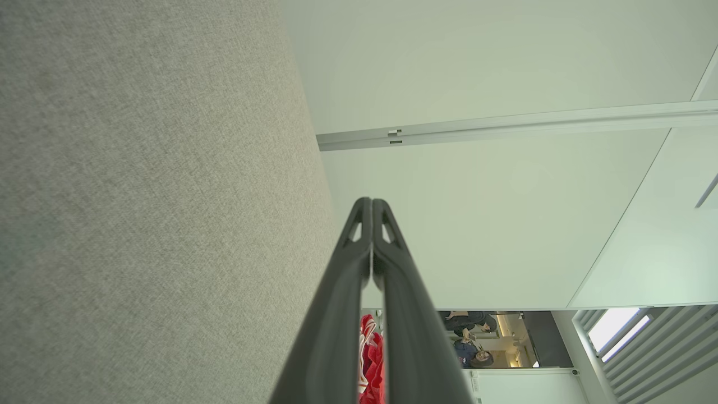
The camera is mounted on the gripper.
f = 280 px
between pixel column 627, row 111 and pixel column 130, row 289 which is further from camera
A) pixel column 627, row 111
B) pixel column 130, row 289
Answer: A
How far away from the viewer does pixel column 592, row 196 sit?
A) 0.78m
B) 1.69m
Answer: A
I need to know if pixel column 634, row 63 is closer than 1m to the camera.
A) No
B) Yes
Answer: B
